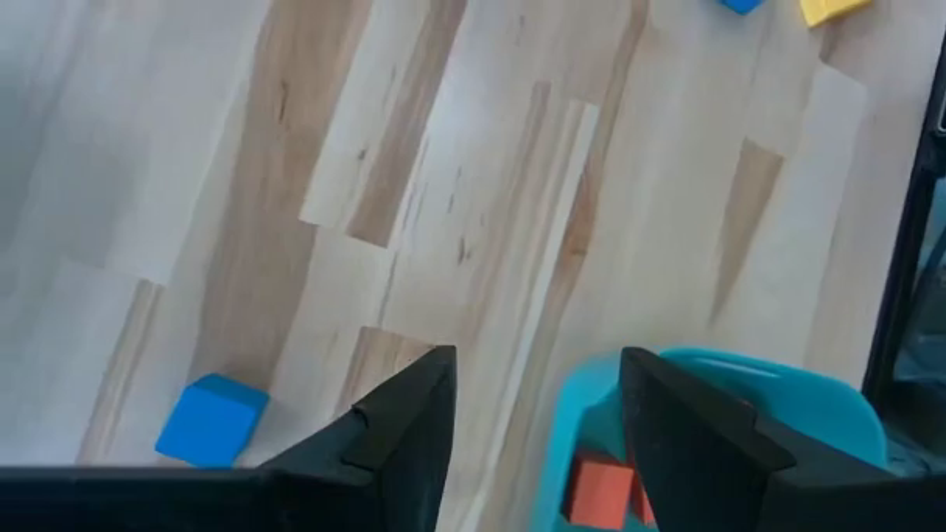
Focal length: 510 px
TCP lateral offset to the blue cube near (210, 420): 5.1 inches left
the blue cube near (210, 420) along-axis offset from the gripper tips: 3.1 inches
wrist frame vert delta from the tool axis to the blue cube near (210, 420): 2.7 inches down
